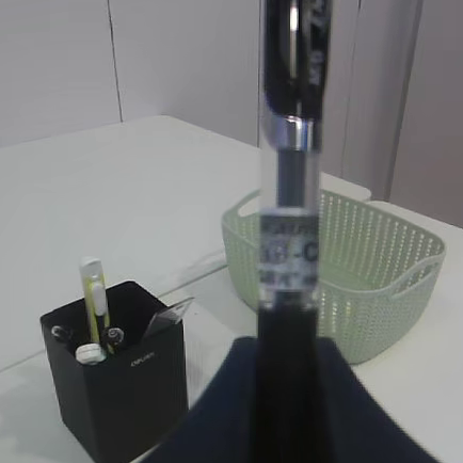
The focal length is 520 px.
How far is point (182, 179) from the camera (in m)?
0.861
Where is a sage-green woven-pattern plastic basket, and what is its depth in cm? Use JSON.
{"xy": [381, 261], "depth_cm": 56.9}
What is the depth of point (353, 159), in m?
1.725
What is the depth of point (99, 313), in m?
0.394
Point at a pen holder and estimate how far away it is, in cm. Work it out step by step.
Pixel: (122, 402)
Edges: (55, 391), (183, 362)
Span in pixels = sqrt((183 - 55)^2 + (391 - 362)^2) = 131 px
Physical span ≈ 9.7 cm
Depth = focal length * physical span / span in pixels = 520 * 9.7 / 131 = 38.5 cm
